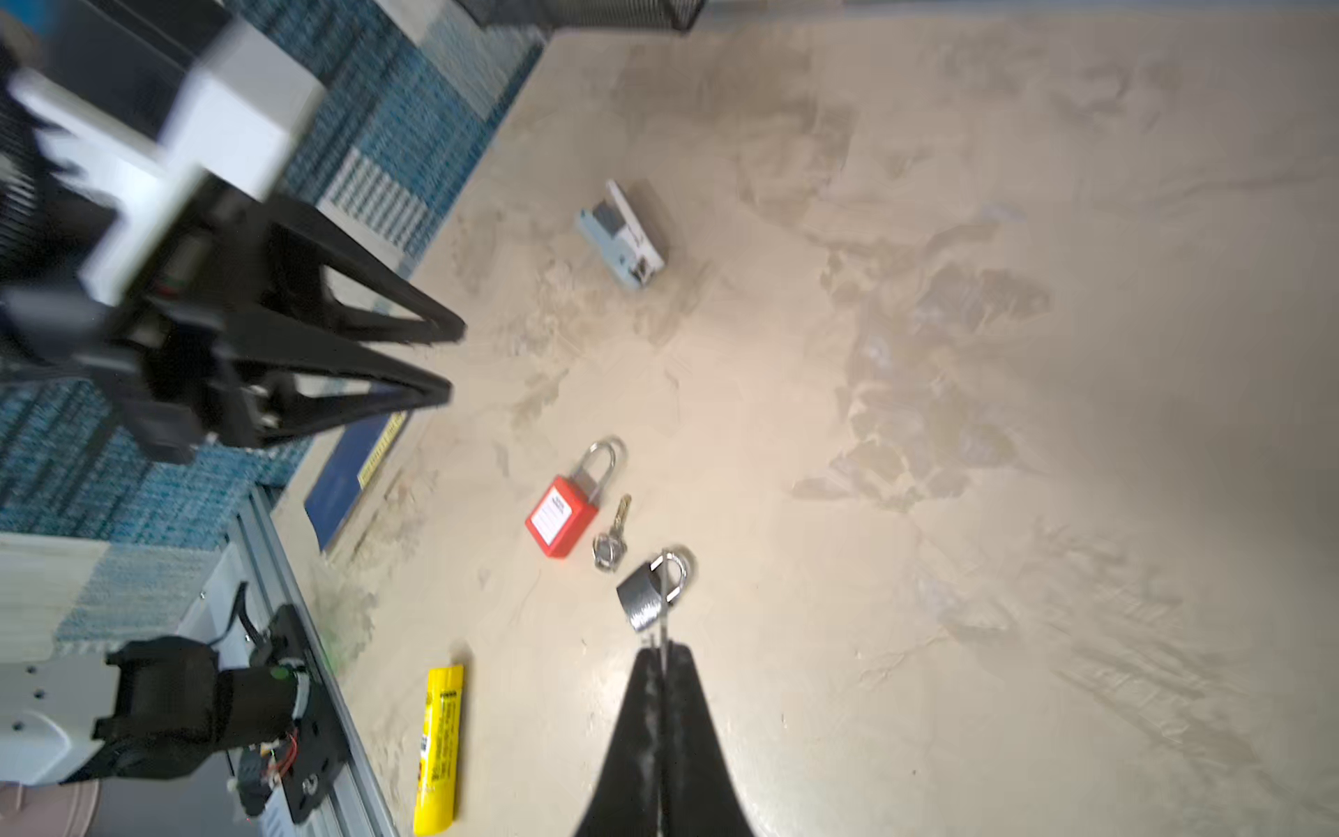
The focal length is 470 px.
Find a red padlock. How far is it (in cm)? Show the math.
Position in the image: (560, 518)
Edge pixels: (553, 482), (597, 512)
Apparent size = sqrt((597 - 553)^2 + (512 - 482)^2) = 53 px
Physical size ≈ 4.0 cm
Distance = focal length * physical size / apparent size = 470 * 4.0 / 53 = 35.5 cm
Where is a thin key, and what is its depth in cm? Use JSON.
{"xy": [607, 545], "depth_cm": 34.3}
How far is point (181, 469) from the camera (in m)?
0.585
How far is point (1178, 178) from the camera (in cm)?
24.5
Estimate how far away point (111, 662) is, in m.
0.348
